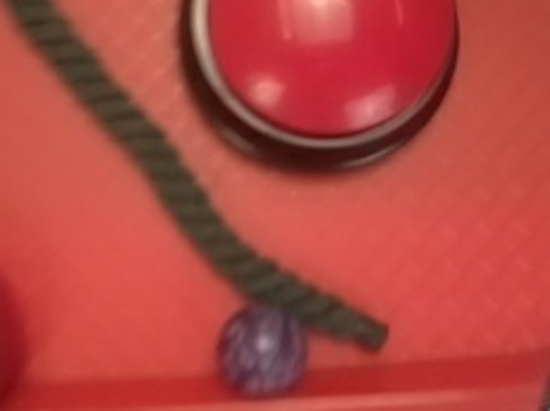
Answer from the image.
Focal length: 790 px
<question>Would the ball make it through a 60 millimetres-wide passage?</question>
<answer>Yes.</answer>
<question>Depth estimate for the ball, please. Measure in millimetres.</question>
<answer>The camera is 223 millimetres from the ball.</answer>
